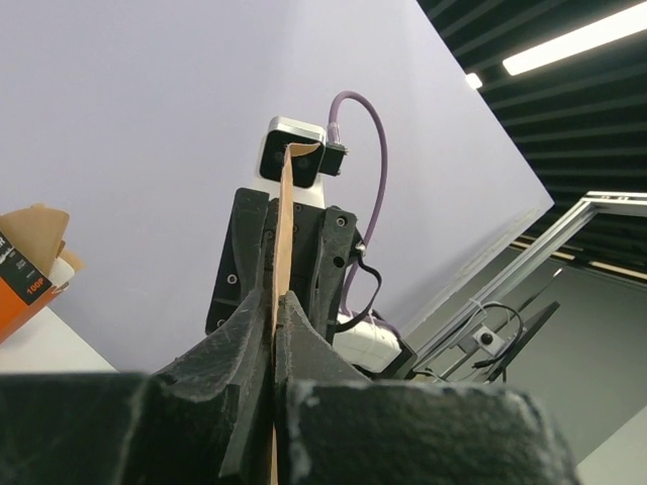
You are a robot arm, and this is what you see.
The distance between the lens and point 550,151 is 3.09m.
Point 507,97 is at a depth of 2.90m.
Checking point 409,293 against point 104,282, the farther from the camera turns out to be point 409,293.
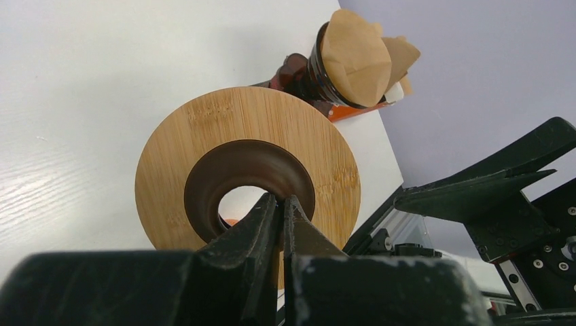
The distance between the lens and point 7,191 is 0.28m.
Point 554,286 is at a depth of 0.19m.
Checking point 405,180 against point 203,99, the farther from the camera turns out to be point 405,180.
